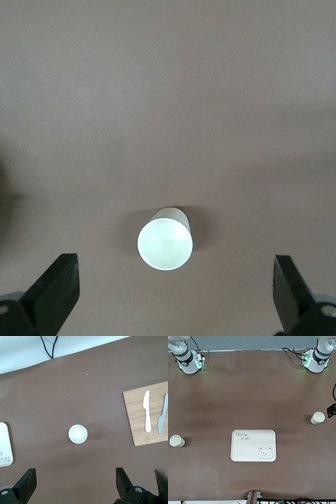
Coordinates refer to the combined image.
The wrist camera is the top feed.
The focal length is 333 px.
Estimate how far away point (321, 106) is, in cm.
51.7
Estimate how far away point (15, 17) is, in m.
0.498
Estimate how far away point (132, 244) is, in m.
0.551
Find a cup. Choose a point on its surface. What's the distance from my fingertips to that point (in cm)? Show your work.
Where the fingertips would meet: at (175, 272), depth ≈ 16.4 cm
Cup: at (165, 240), depth ≈ 47.2 cm
Forward = object depth − fingertip depth = 47.2 − 16.4 = 30.8 cm
Right of the fingertips ≈ -3.4 cm
Down from the fingertips ≈ 7.1 cm
Total distance = √(forward² + right² + down²) = √(30.8² + (-3.4)² + 7.1²) = 31.8 cm
